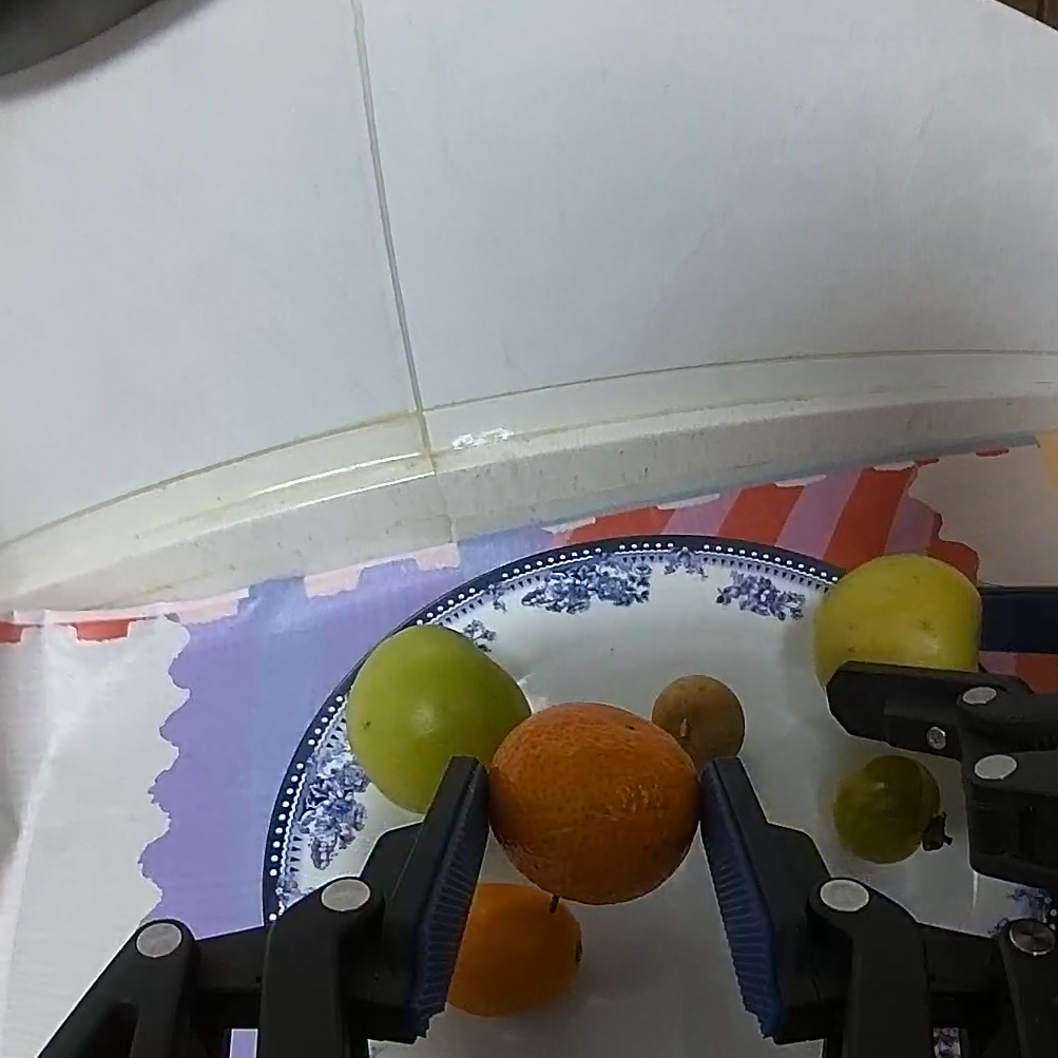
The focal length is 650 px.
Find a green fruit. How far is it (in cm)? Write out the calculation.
Location: (428, 699)
Edge pixels: (369, 777), (479, 650)
Span in the image = √((479 − 369)² + (777 − 650)²) = 168 px
Real span ≈ 4.2 cm
Distance from the camera = focal length × real span ÷ span in the image = 650 × 4.2 ÷ 168 = 16.2 cm
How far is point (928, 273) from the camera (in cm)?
23.1
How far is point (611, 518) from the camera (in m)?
0.249
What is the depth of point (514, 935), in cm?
12.2
